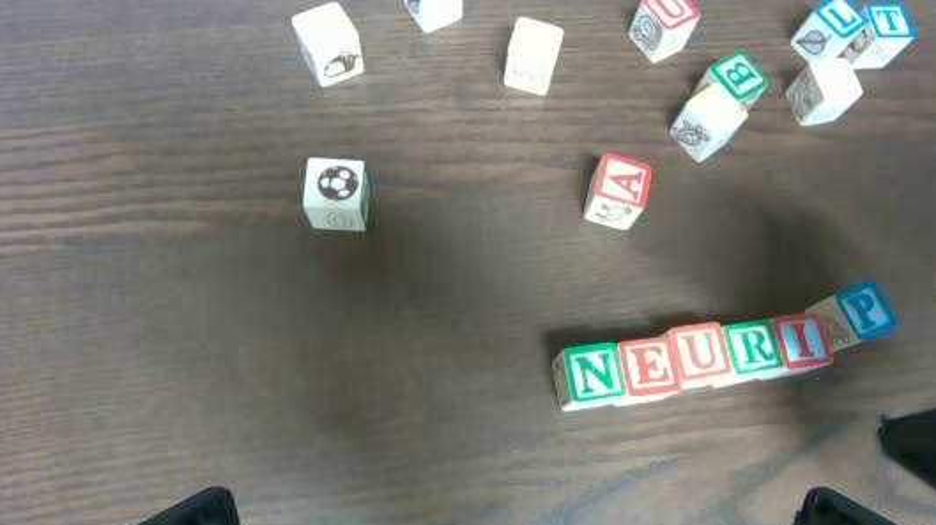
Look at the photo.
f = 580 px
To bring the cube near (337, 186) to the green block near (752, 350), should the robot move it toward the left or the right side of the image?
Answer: right
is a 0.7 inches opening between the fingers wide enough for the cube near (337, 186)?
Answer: no
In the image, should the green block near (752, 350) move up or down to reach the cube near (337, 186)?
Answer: up
